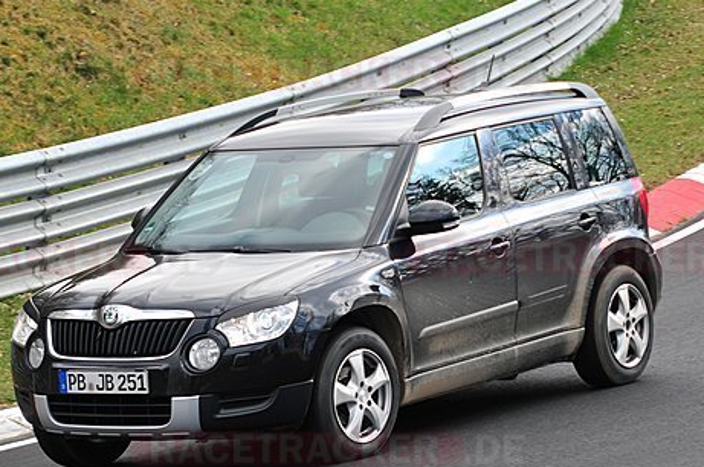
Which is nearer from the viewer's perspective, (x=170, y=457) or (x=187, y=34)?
(x=170, y=457)

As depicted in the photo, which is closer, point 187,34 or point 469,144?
point 469,144

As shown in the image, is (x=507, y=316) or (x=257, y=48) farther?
(x=257, y=48)

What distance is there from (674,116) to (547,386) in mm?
16209

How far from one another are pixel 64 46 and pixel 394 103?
576 inches

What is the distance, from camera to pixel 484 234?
2034 centimetres

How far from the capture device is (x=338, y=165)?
20.3 metres

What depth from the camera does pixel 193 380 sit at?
58.3 feet

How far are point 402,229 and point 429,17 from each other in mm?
26899

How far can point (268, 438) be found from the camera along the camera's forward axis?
19.2m

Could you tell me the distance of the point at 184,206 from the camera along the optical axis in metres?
20.8

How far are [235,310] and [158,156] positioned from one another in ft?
40.2

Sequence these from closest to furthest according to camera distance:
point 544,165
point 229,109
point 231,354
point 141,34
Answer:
1. point 231,354
2. point 544,165
3. point 229,109
4. point 141,34

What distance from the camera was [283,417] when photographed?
17875mm

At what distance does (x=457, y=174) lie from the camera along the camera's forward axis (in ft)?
67.6

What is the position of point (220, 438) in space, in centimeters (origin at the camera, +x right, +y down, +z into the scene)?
(-67, 105, 1826)

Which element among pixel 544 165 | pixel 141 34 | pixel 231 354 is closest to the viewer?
pixel 231 354

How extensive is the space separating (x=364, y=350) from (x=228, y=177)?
2.61 metres

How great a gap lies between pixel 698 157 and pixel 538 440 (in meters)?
16.4

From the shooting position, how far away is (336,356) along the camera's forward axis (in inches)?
714

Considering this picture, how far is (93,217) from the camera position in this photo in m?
28.9

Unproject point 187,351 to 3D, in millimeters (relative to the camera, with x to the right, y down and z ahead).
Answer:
(-823, 591, 17831)

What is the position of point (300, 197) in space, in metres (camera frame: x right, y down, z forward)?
(-0.29, -0.20, 20.08)
